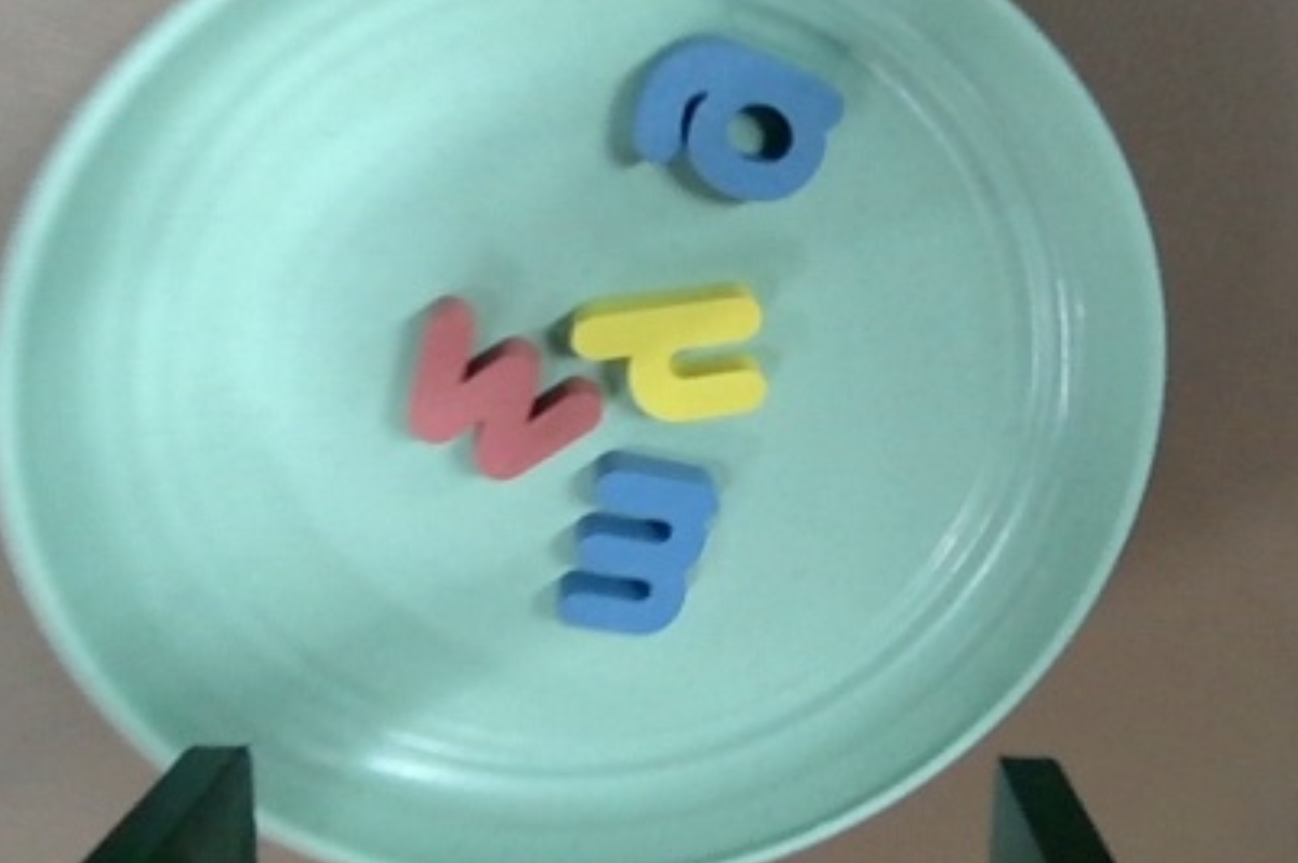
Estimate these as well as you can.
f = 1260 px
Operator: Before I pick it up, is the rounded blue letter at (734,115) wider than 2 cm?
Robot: yep
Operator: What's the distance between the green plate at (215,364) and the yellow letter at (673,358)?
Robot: 8.0 cm
